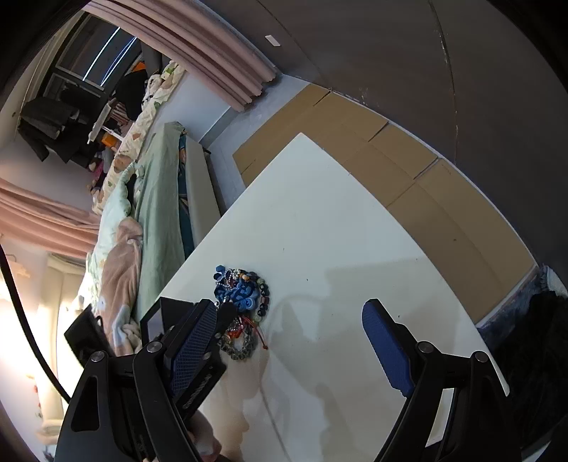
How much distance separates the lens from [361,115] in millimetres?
777

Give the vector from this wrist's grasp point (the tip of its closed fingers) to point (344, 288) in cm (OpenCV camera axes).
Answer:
(4.8, 0.2, 5.3)

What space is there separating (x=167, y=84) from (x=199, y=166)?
2.446 ft

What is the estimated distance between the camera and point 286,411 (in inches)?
6.92

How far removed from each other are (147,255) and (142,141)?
1308mm

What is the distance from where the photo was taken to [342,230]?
0.650ft

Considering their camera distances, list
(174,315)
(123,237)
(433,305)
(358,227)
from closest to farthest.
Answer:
(433,305)
(358,227)
(174,315)
(123,237)

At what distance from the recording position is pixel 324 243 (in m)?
0.207

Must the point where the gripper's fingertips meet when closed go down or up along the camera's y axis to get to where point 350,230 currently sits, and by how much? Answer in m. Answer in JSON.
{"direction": "up", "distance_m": 0.050}

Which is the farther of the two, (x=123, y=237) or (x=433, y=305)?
(x=123, y=237)

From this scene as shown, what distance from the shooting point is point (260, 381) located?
8.10 inches

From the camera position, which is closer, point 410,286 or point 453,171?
point 410,286

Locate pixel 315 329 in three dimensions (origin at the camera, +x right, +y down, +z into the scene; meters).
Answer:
(0.025, 0.078, 0.188)

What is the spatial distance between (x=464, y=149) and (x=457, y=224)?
21.2cm

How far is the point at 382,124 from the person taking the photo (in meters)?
0.704

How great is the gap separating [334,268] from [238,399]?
19.7cm

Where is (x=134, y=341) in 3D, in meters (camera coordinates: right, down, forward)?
(-0.379, 0.240, 0.404)

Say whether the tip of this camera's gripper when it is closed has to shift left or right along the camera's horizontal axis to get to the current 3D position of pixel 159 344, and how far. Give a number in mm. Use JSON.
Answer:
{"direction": "left", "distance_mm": 52}

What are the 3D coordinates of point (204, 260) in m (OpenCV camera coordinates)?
(-0.130, 0.025, 0.326)

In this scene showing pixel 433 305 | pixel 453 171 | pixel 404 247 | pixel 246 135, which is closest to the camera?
pixel 433 305

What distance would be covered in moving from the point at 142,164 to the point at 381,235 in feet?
4.521

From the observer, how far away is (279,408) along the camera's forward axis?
181mm

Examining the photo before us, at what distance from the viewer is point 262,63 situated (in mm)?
1127

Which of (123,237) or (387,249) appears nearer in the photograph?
(387,249)

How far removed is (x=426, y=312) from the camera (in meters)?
0.133

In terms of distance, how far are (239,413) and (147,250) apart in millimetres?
522

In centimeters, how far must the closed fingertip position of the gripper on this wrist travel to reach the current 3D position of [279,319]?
9.6
